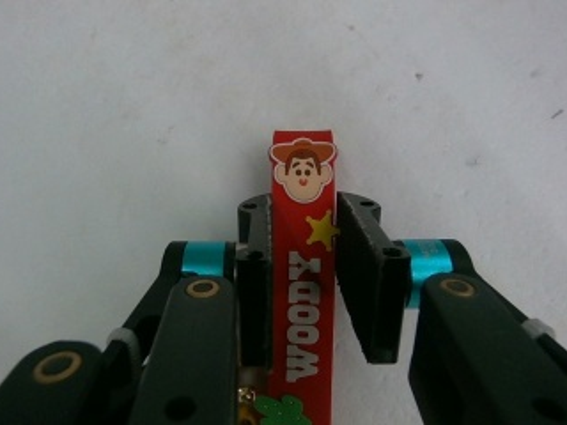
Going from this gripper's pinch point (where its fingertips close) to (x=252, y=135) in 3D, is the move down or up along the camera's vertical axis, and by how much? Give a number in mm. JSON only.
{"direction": "up", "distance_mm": 30}

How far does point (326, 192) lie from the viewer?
0.089m

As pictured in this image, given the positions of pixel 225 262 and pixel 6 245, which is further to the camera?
pixel 6 245

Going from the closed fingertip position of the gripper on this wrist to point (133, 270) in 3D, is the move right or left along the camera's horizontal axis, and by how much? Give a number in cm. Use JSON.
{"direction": "left", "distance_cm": 4.7}

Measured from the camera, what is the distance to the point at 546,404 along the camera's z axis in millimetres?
48

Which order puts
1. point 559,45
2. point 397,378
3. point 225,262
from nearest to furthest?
point 225,262 → point 397,378 → point 559,45

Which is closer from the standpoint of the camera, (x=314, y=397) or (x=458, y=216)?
(x=314, y=397)

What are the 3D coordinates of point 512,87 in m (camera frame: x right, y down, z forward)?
(0.072, -0.039, 0.124)

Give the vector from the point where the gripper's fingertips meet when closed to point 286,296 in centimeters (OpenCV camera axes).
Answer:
(-0.3, 1.3, -2.5)

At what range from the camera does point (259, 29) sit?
4.94 inches

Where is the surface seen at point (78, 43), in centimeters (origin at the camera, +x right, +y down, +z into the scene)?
(-6.7, -5.6, 12.2)

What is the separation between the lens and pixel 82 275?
10.8cm

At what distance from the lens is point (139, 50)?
12.3cm

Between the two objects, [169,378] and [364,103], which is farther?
[364,103]

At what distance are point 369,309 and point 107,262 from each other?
76mm

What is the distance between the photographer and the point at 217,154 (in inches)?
4.58

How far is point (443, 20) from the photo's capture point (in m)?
0.128

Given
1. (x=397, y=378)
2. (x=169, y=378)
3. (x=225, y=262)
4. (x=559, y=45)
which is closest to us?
(x=169, y=378)

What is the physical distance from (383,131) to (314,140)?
3.8 cm

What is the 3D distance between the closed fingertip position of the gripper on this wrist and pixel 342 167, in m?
0.025

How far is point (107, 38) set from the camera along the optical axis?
0.123 metres

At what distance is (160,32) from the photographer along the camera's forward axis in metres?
0.124

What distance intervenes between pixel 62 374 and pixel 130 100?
3.59 inches

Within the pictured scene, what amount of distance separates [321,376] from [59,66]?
122 mm

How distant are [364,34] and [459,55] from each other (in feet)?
0.103

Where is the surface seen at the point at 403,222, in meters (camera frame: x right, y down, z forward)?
(0.035, 0.003, 0.114)

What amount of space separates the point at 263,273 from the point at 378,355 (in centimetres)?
2.8
